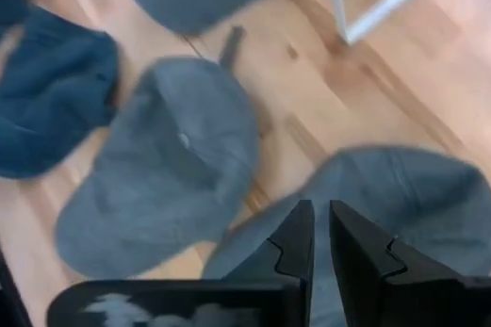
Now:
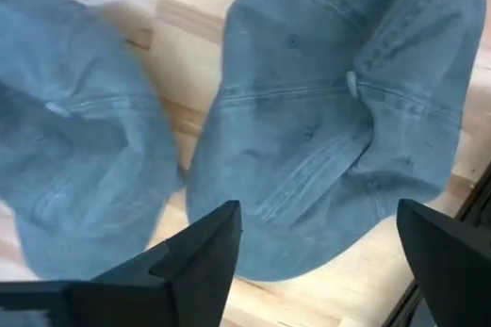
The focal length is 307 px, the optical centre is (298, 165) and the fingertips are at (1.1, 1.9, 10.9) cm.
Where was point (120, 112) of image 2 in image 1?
[226, 168]
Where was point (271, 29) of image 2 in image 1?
[358, 179]
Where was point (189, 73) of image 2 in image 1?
[280, 169]
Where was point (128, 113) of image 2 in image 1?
[231, 172]
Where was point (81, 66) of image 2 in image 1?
[224, 129]
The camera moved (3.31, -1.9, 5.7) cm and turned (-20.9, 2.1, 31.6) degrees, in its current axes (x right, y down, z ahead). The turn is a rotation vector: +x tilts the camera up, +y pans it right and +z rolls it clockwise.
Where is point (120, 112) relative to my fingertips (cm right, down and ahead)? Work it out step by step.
In image 1: (226, 168)
Lens distortion: small
Corrected for the turn = (226, 168) rotated by (20.9, -2.1, -31.6) degrees = (193, 101)
Disparity in x = 193 - 120 = 73 px
Pixels from centre = 193 - 298 = -105 px
Depth = (focal length * move right - pixels from centre * move ahead) / disparity = (307 * 3.31 - (-105) * 5.7) / 73 = (1016.17 - (-598.5)) / 73 = 1614.67 / 73 = 22.1 cm
Right of the camera = (x - centre x) * depth / focal length = (120 - 298) * 22.1 / 307 = -12.8 cm
Down from the camera = (y - centre y) * depth / focal length = (112 - 165) * 22.1 / 307 = -3.8 cm
Offset = (right, down, depth) - fingertips = (-12.8, -3.8, 22.1) - (1.1, 1.9, 10.9) = (-13.9, -5.7, 11.2) cm
Between the fingers? no
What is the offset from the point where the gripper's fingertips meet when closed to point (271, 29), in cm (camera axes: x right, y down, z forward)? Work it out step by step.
In image 1: (358, 179)
Lens distortion: small
Corrected for the turn = (358, 179) rotated by (20.9, -2.1, -31.6) degrees = (317, 36)
Disparity in x = 317 - 271 = 46 px
Pixels from centre = 317 - 298 = 19 px
Depth = (focal length * move right - pixels from centre * move ahead) / disparity = (307 * 3.31 - 19 * 5.7) / 46 = (1016.17 - 108.3) / 46 = 907.87 / 46 = 19.7 cm
Right of the camera = (x - centre x) * depth / focal length = (271 - 298) * 19.7 / 307 = -1.7 cm
Down from the camera = (y - centre y) * depth / focal length = (29 - 165) * 19.7 / 307 = -8.7 cm
Offset = (right, down, depth) - fingertips = (-1.7, -8.7, 19.7) - (1.1, 1.9, 10.9) = (-2.8, -10.6, 8.8) cm
Between the fingers? no
